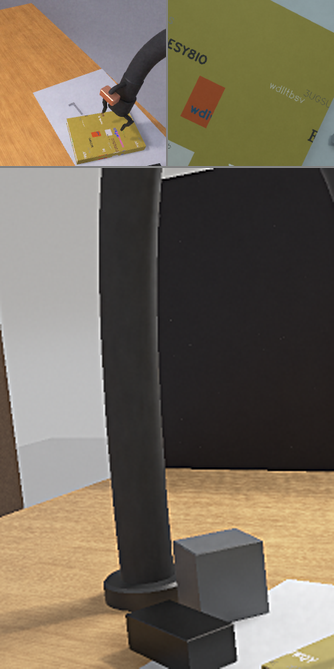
<question>Estimate the camera's range to point (240, 48). Give it in millimetres.</question>
<answer>208</answer>
<question>Could you estimate how far point (175, 20) is from the camera, in millimetres?</question>
<answer>198</answer>
<question>Which one is more in the foreground, point (312, 7) or point (202, 160)?</question>
<answer>point (202, 160)</answer>
<question>How far away does the book near (193, 101) sit from the point where this was shot, in millimetres?</question>
<answer>198</answer>
<question>please estimate depth for point (243, 155)
Give it in millimetres.</question>
<answer>204</answer>
